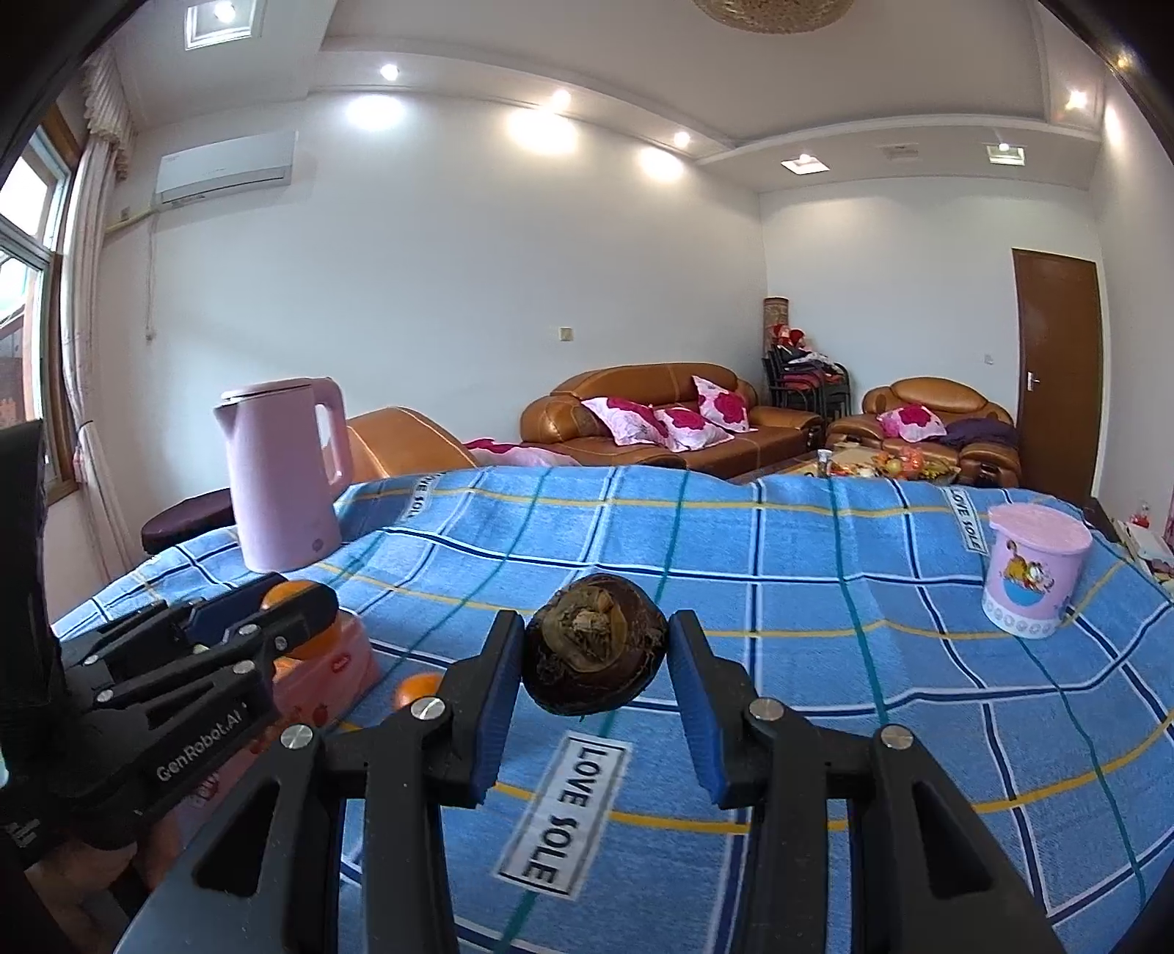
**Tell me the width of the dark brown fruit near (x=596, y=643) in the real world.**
roughly 4.1 cm

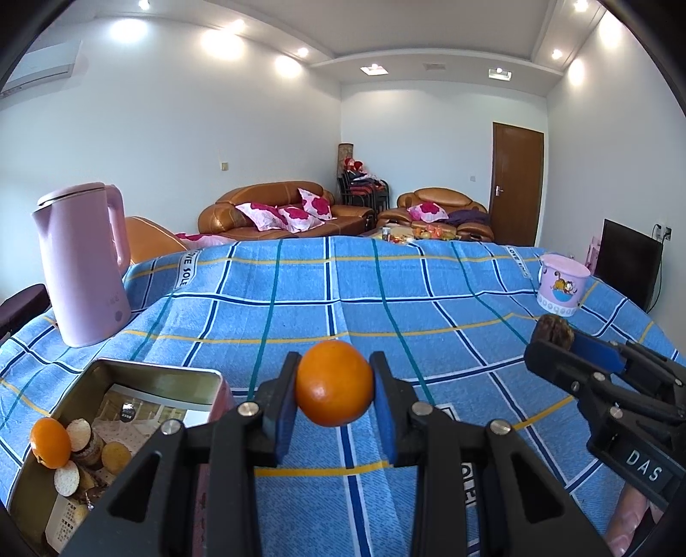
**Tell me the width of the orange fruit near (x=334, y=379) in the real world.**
roughly 3.1 cm

